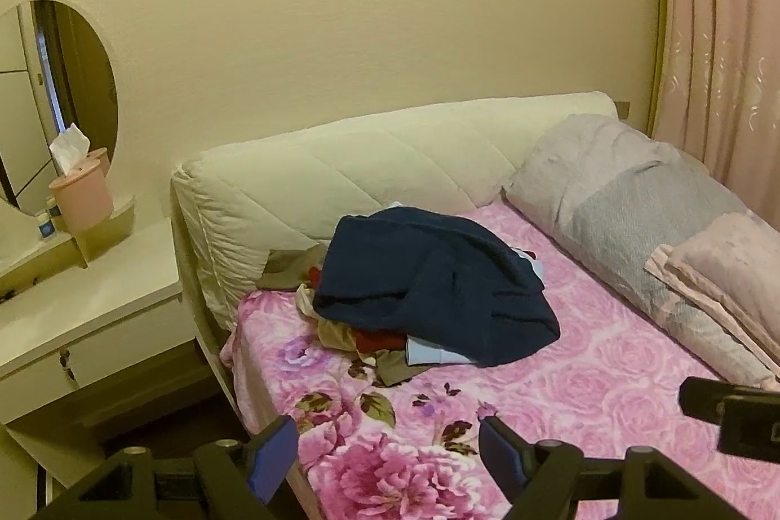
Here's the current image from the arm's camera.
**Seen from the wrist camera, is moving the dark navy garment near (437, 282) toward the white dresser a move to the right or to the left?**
left

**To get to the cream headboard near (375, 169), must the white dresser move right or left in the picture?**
right

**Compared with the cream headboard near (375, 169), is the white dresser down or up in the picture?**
down

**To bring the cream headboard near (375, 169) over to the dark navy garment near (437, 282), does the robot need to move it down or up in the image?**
down

